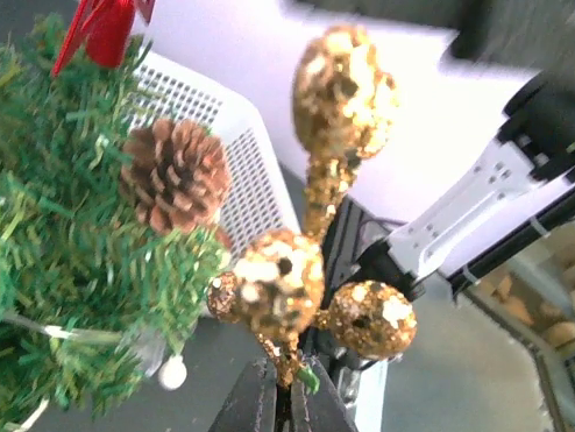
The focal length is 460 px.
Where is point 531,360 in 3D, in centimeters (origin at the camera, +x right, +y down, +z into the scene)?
(51.4, 30.5, 95.6)

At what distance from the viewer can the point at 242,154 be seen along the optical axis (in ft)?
2.144

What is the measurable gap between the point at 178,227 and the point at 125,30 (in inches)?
2.74

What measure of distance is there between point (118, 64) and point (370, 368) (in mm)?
550

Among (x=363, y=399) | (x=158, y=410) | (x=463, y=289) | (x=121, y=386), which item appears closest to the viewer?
(x=121, y=386)

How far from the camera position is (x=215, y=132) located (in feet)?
2.236

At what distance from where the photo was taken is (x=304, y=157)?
0.903 meters

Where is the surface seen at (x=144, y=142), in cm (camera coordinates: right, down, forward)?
(-5.2, -2.7, 16.8)

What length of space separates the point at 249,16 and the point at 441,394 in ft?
2.264

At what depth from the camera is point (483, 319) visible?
3.070ft

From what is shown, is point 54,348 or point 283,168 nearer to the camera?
point 54,348

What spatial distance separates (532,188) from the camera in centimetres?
42.6

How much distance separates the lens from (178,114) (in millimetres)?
640

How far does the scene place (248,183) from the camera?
2.021ft

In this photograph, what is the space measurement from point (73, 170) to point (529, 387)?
0.950 meters

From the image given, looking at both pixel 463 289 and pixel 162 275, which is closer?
pixel 162 275

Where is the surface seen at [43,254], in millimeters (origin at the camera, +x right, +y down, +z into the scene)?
(-108, 17, 200)

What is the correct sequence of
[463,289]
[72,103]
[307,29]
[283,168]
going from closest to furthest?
1. [72,103]
2. [307,29]
3. [283,168]
4. [463,289]

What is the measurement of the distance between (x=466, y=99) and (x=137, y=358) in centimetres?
72.0

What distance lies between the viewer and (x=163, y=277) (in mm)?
168

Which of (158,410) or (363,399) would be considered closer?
(158,410)

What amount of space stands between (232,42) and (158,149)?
72.7 centimetres

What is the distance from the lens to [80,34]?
0.129 m
